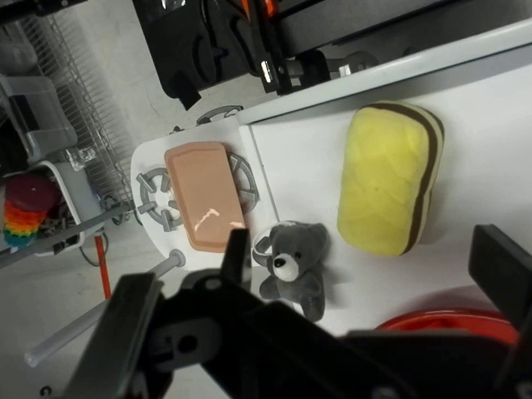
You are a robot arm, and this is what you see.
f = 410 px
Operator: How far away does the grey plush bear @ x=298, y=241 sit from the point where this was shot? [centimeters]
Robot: 27.9 centimeters.
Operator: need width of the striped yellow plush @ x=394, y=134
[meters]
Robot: 0.048 meters.
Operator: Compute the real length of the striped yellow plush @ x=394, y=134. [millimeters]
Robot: 84 millimeters.
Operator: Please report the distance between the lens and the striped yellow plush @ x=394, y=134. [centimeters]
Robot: 20.7 centimeters.
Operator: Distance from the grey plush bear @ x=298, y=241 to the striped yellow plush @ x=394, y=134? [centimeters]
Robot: 10.6 centimeters.
